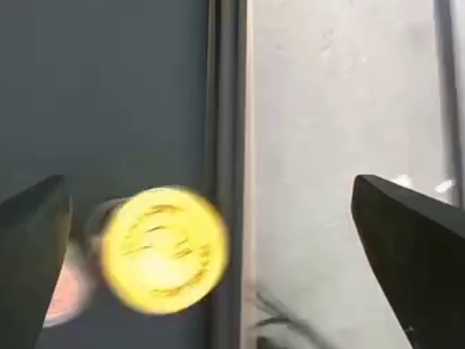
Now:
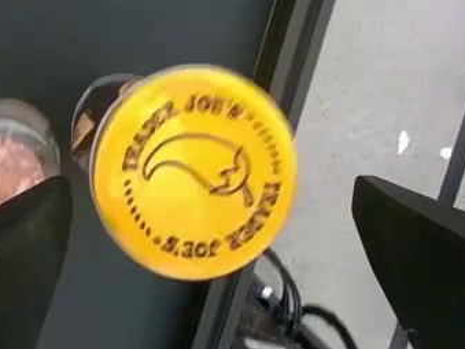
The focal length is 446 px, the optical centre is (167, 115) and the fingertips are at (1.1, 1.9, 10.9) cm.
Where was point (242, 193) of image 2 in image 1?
[190, 254]
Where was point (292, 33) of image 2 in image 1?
[224, 136]
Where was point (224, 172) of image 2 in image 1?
[178, 244]
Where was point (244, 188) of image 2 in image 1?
[191, 251]
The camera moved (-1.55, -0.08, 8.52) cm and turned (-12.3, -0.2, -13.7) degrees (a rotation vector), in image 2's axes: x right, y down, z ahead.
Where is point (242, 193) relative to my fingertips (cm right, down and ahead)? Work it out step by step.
Same point in image 1: (190, 254)
Lens distortion: small
Corrected for the turn = (190, 254) rotated by (12.3, 0.2, 13.7) degrees = (170, 157)
Parallax in x = 170 - 242 = -72 px
Pixels from centre = 170 - 167 = 3 px
Depth = (focal length × move right - pixels from centre × move ahead) / parallax = (446 × (-1.55) - 3 × 8.52) / (-72) = (-691.3 - 25.56) / (-72) = -716.86 / (-72) = 10.0 cm
Right of the camera = (x - centre x) × depth / focal length = (242 - 167) × 10.0 / 446 = 1.7 cm
Down from the camera = (y - centre y) × depth / focal length = (193 - 115) × 10.0 / 446 = 1.7 cm
From the fingertips = (right, down, depth) - fingertips = (1.7, 1.7, 10.0) - (1.1, 1.9, 10.9) = (0.6, -0.2, -0.9) cm
Would closing now pinch that exact spot? yes
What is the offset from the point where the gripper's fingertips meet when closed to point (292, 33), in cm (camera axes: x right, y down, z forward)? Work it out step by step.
Same point in image 1: (224, 136)
Lens distortion: small
Corrected for the turn = (224, 136) rotated by (12.3, 0.2, 13.7) degrees = (231, 54)
Parallax in x = 231 - 292 = -61 px
Pixels from centre = 231 - 167 = 64 px
Depth = (focal length × move right - pixels from centre × move ahead) / parallax = (446 × (-1.55) - 64 × 8.52) / (-61) = (-691.3 - 545.28) / (-61) = -1236.58 / (-61) = 20.3 cm
Right of the camera = (x - centre x) × depth / focal length = (292 - 167) × 20.3 / 446 = 5.7 cm
Down from the camera = (y - centre y) × depth / focal length = (33 - 115) × 20.3 / 446 = -3.7 cm
From the fingertips = (right, down, depth) - fingertips = (5.7, -3.7, 20.3) - (1.1, 1.9, 10.9) = (4.6, -5.6, 9.4) cm
Would closing now pinch that exact spot? no
